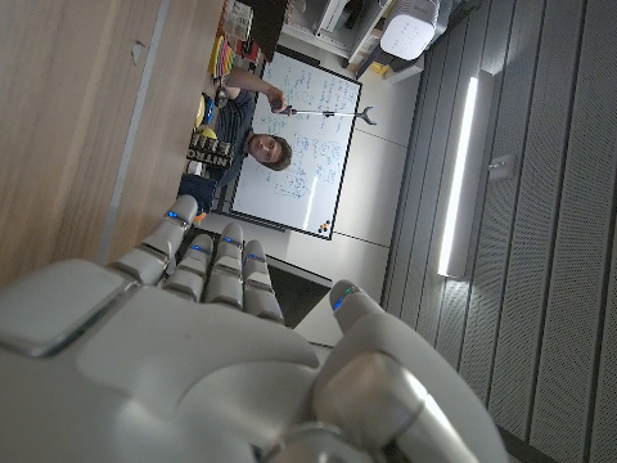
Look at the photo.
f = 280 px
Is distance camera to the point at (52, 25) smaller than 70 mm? no
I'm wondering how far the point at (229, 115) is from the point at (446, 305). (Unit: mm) approximately 1702 mm
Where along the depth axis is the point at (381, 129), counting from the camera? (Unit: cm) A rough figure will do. approximately 260 cm
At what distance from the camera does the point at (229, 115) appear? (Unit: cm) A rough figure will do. approximately 156 cm
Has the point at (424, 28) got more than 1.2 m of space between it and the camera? yes
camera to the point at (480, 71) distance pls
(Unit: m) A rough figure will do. approximately 1.94 m
